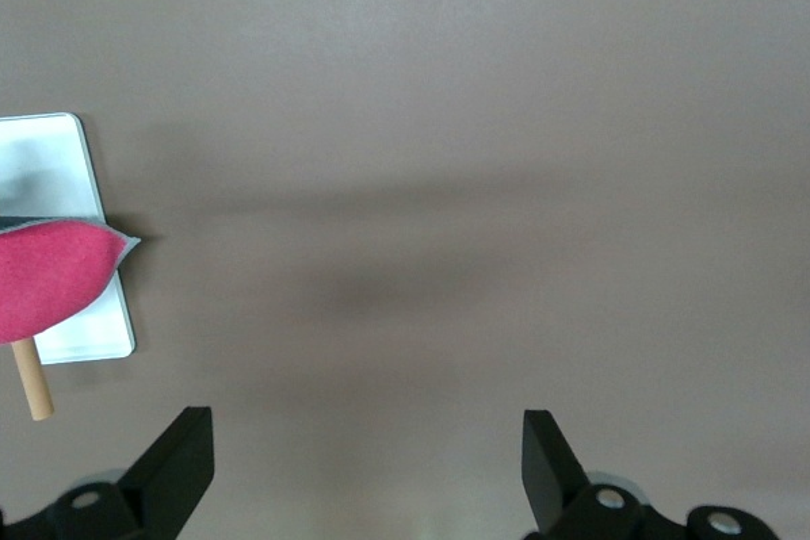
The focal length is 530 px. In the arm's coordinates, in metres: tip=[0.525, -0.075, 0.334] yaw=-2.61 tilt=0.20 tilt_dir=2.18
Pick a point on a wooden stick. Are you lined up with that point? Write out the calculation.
Wooden stick: at (25, 349)
Where the gripper would land: (385, 183)
Gap right in the image ~ -0.287 m
Gap up in the image ~ -0.104 m
Image right, in the arm's axes = (cos(yaw), sin(yaw)) = (cos(-2.61), sin(-2.61)) = (-0.862, -0.507)
Image up, in the arm's axes = (-sin(yaw), cos(yaw)) = (0.507, -0.862)
Move = gap right * image right + gap up * image up = -0.287 * (-0.862, -0.507) + (-0.104) * (0.507, -0.862) = (0.195, 0.235) m
New position = tip + move = (0.525, -0.075) + (0.195, 0.235) = (0.720, 0.160) m
Length of the move = sqrt(0.195**2 + 0.235**2) = 0.305 m
Lined up (within 0.02 m)? 0.305 >= 0.02, so no
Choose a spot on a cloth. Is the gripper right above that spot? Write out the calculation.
Cloth: at (37, 270)
Where the gripper would land: (385, 183)
Gap right in the image ~ -0.271 m
Gap up in the image ~ -0.041 m
Image right, in the arm's axes = (cos(yaw), sin(yaw)) = (cos(-2.61), sin(-2.61)) = (-0.862, -0.507)
Image up, in the arm's axes = (-sin(yaw), cos(yaw)) = (0.507, -0.862)
Move = gap right * image right + gap up * image up = -0.271 * (-0.862, -0.507) + (-0.041) * (0.507, -0.862) = (0.213, 0.173) m
New position = tip + move = (0.525, -0.075) + (0.213, 0.173) = (0.738, 0.098) m
Length of the move = sqrt(0.213**2 + 0.173**2) = 0.274 m
Lined up (within 0.02 m)? 0.274 >= 0.02, so no
